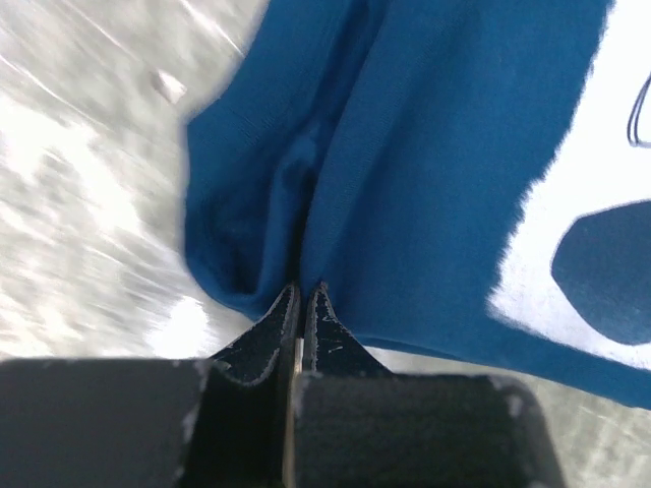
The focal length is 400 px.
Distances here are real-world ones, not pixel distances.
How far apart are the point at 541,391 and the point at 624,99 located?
0.13 metres

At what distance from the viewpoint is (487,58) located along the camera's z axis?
0.467 feet

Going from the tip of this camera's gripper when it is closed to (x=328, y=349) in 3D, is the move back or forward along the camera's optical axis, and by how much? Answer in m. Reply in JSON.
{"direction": "back", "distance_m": 0.063}

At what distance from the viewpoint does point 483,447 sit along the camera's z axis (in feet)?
0.10

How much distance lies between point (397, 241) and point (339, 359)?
8.3 centimetres

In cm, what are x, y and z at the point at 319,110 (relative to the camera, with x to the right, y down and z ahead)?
(-0.1, -5.0, 14.6)

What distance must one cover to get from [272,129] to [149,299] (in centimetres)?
8.2

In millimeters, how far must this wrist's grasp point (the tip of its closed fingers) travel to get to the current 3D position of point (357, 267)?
23

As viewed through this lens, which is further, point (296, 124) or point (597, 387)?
point (597, 387)

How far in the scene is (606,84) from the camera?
15.1cm

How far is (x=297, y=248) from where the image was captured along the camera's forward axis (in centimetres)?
14.9

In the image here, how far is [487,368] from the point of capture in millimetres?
178

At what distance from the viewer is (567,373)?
0.582ft

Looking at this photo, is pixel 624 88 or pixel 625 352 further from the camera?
pixel 625 352

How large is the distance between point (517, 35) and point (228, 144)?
0.365ft

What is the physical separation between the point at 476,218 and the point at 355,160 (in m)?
0.05

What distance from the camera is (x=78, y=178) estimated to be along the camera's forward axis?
0.477 ft

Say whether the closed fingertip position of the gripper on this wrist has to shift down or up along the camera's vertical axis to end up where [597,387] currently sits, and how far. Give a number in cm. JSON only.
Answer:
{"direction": "down", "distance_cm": 4.7}

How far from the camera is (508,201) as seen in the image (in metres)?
0.16

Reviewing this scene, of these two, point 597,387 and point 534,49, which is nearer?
point 534,49

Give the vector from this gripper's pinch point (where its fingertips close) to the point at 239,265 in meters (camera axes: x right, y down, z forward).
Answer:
(-0.026, -0.010, 0.002)

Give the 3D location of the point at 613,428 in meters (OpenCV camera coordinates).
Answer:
(0.146, 0.092, 0.198)

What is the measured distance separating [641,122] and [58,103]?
22.1cm

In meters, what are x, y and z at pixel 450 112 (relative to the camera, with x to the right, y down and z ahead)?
(0.046, -0.049, 0.146)

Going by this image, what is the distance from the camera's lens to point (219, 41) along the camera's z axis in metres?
0.14
